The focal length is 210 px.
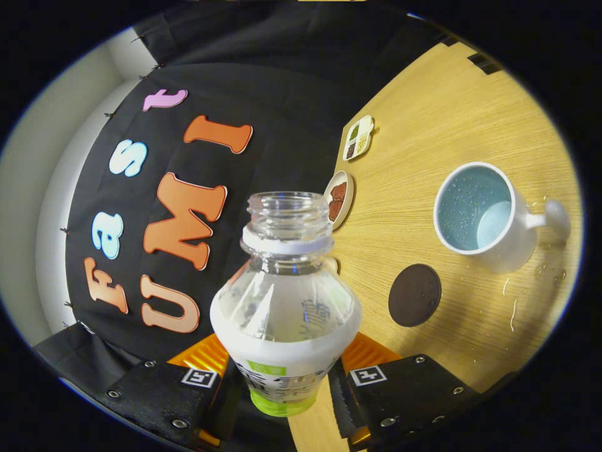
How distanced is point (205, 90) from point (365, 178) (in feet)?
3.043

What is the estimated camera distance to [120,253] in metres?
0.621

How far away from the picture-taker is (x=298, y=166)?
77.9cm

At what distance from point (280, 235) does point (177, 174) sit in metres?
0.818

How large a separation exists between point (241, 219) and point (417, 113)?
674mm

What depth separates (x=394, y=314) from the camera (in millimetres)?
267

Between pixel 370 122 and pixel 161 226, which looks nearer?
pixel 370 122

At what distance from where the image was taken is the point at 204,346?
0.091 m

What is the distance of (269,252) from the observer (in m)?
0.071

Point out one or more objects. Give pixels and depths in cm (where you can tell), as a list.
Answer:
- dark round coaster (414, 295): 25.3 cm
- clear uncapped bottle (285, 295)
- white cup (490, 216)
- wooden table (443, 125)

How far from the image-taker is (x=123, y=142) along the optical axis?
0.636m

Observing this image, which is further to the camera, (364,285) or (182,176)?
(182,176)

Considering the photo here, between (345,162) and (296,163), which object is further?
(296,163)

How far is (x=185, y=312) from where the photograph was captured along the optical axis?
0.665m

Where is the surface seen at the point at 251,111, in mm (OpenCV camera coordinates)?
(-207, -583, 756)

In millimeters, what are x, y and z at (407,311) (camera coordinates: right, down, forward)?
(160, 139, 248)

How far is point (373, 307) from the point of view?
320 millimetres

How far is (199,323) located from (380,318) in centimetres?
72.6
